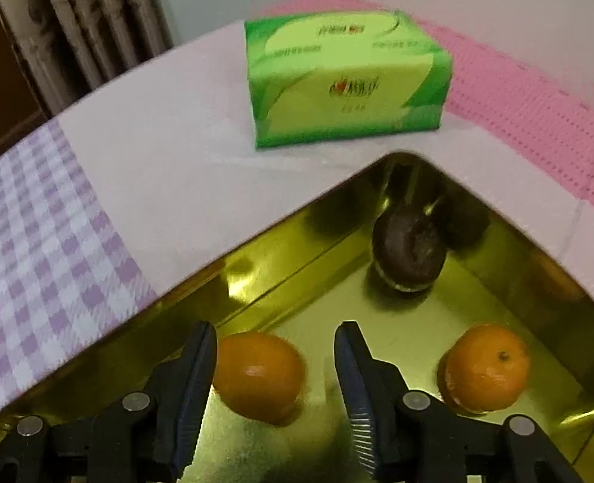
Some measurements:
pixel 512,402 further than 0.28 m from cam
No.

If you measured from the camera, would pixel 83,312 or pixel 556,362 be closer?
In the depth comparison of pixel 83,312 and pixel 556,362, the closer one is pixel 556,362.

Depth check: is pixel 230,186 in front of pixel 544,39 from the camera's point of view?
Yes.

does pixel 475,101 sit further than 0.13 m away from the lens
Yes.

How far away does pixel 272,152 sit from the point where this was shot?
Seen from the camera, pixel 272,152 lies at a depth of 0.243 m.

Between pixel 544,39 and pixel 230,186, what's the distance?
Measured in 3D, the distance from pixel 544,39 to pixel 230,186 is 0.336 m.

